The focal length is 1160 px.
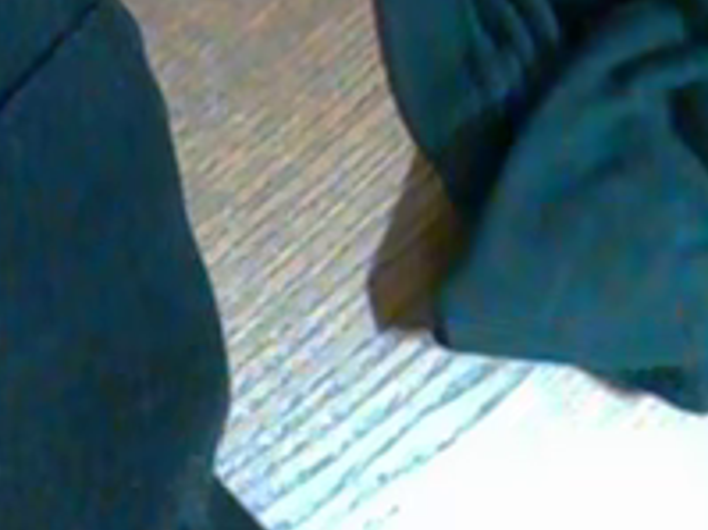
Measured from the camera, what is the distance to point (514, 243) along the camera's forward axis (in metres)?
0.245

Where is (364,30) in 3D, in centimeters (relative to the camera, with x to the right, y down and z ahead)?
(0.2, -5.2, 25.7)

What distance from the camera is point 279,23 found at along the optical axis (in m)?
0.250

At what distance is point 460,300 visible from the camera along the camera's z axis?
244 millimetres

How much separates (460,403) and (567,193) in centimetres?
4.9

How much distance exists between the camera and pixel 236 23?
9.70 inches

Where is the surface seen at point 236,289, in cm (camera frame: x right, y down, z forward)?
(-2.5, 0.5, 23.9)

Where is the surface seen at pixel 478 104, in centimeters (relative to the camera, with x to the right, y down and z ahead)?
(2.5, -3.4, 25.5)

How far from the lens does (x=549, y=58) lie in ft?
0.838

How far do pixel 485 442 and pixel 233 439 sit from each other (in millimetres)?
55

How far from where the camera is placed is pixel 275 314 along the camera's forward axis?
0.794ft

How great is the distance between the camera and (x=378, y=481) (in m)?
0.246

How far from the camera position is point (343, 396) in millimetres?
245

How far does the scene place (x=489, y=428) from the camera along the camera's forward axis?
0.257 metres
